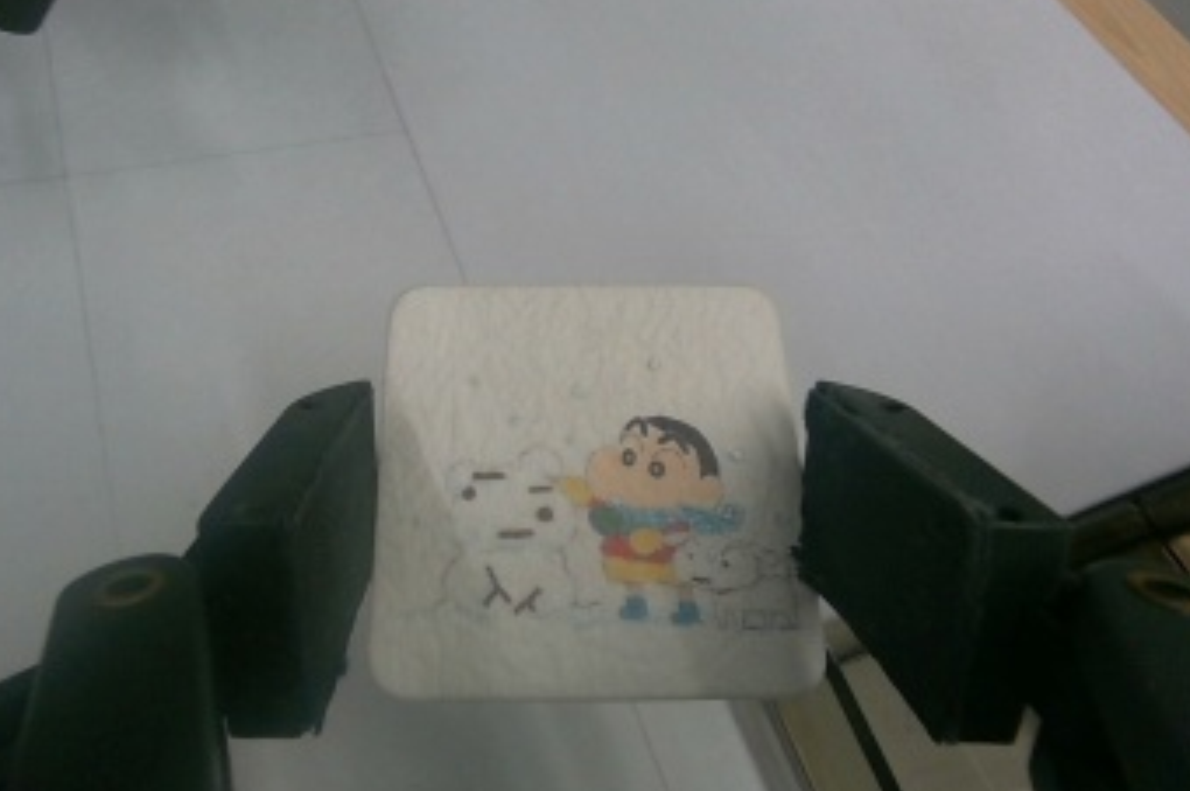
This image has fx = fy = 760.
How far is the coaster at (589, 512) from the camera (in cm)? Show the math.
Real size ≈ 4.9 cm
Opposite edges: (379, 493), (799, 493)
Size in pixels = 799 - 379 = 420 px
Distance = focal length × real size / size in pixels = 760 × 4.9 / 420 = 8.9 cm
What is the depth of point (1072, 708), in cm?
6.1
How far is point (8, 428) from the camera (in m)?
0.164
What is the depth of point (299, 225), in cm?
20.2
